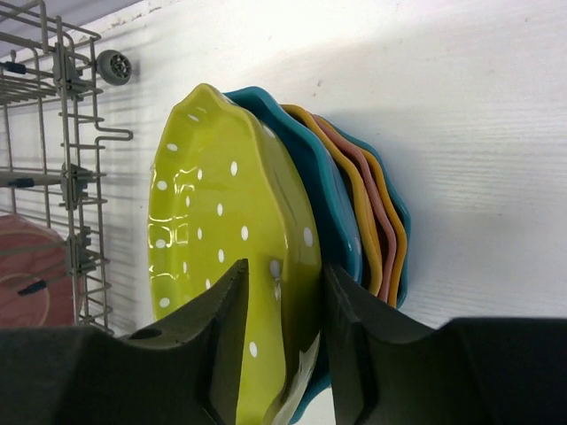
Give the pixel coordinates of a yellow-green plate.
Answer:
[213,239]

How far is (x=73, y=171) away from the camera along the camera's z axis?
1.131ft

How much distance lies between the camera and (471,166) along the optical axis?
22.0cm

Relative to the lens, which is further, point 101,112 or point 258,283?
point 101,112

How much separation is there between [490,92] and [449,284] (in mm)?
125

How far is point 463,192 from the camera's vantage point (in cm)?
22.3

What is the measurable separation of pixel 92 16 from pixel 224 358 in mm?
437

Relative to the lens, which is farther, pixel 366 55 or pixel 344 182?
pixel 366 55

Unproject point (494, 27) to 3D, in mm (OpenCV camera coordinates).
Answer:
(125, -113, 207)

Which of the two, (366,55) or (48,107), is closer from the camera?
(366,55)

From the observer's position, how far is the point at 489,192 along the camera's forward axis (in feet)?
0.708

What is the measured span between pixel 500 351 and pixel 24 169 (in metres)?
0.632

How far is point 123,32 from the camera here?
15.52 inches

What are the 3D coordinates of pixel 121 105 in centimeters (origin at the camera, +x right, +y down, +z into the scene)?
(-19.6, -12.9, 40.8)

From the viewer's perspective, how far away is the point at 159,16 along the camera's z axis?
14.27 inches

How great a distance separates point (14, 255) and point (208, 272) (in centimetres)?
24.5

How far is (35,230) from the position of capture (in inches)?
14.21

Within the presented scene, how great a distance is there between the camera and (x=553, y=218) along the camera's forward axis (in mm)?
199
